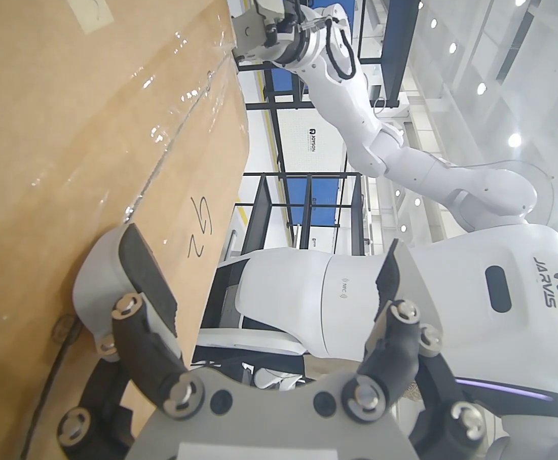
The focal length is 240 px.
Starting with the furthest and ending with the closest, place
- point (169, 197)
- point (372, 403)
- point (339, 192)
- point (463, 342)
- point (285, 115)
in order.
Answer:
1. point (339, 192)
2. point (285, 115)
3. point (463, 342)
4. point (169, 197)
5. point (372, 403)

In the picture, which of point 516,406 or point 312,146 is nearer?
point 516,406

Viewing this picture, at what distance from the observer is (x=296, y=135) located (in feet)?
10.808

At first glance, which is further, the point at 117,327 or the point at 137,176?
the point at 137,176

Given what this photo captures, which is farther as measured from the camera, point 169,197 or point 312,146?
point 312,146

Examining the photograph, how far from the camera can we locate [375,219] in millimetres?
4752

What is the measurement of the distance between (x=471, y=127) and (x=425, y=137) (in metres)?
0.816

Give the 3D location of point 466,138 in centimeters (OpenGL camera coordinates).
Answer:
(354.1, 173.1, -450.4)

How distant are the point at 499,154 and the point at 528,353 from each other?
17.551ft

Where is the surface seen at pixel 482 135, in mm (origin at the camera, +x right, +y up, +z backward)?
(3686, 1714, -4281)

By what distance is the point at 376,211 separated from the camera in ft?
15.739

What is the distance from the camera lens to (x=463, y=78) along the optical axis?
4.356 meters

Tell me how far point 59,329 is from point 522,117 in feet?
18.325

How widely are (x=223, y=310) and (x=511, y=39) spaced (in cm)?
567.6

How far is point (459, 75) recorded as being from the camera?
4417 millimetres

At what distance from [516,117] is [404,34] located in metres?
4.765

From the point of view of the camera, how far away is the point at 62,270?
3.18 inches

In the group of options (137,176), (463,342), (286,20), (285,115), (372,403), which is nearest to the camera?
(372,403)

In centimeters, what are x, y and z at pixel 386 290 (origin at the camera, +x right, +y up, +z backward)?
(4.4, -2.4, -9.8)

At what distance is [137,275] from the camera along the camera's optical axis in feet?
0.283

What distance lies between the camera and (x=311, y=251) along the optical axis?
21.40 inches

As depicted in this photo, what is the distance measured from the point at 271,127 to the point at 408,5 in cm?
273.4

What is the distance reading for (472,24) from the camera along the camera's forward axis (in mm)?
3874
